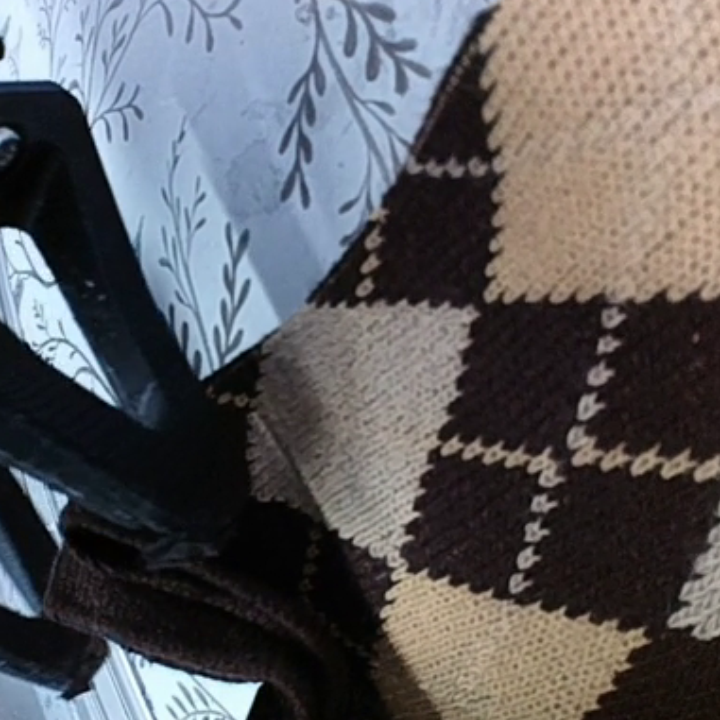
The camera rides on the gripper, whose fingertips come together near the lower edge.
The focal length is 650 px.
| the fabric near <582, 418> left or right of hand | right |
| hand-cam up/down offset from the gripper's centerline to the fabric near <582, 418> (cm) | up: 5.8 |
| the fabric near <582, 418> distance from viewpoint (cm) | 6.0 |
